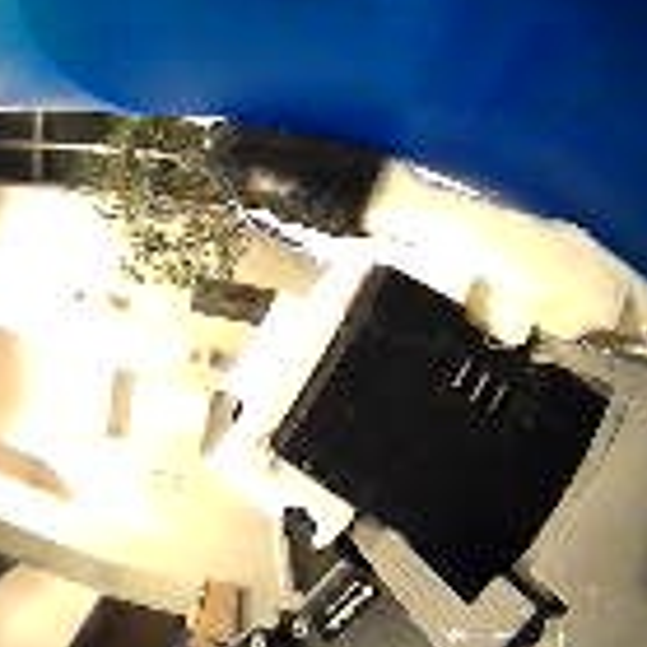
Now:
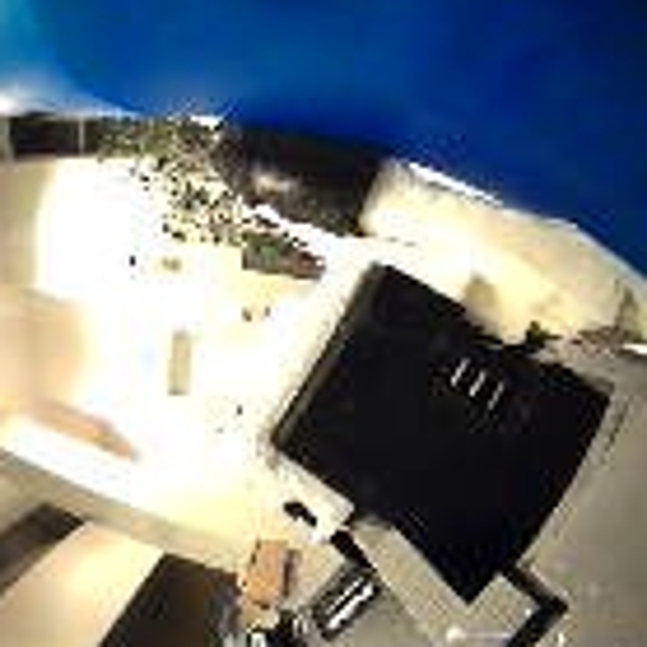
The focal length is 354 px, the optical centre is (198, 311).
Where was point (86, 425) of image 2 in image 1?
[19, 464]
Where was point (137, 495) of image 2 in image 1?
[75, 536]
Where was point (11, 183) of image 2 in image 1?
out of view
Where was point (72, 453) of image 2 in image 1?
[6, 491]
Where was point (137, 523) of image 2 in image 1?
[76, 564]
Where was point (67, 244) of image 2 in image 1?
[13, 273]
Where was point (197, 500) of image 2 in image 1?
[140, 541]
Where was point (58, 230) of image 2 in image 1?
[5, 258]
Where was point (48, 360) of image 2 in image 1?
out of view
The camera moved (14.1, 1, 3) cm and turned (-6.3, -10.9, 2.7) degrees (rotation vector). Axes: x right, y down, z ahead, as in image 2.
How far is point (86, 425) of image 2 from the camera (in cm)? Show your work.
Match in image 1: (19, 464)
Lens distortion: too large to triangulate
Estimated depth ≈ 465.2 cm
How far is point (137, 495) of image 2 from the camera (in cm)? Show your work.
Match in image 1: (75, 536)
Lens distortion: too large to triangulate
Estimated depth ≈ 301.8 cm
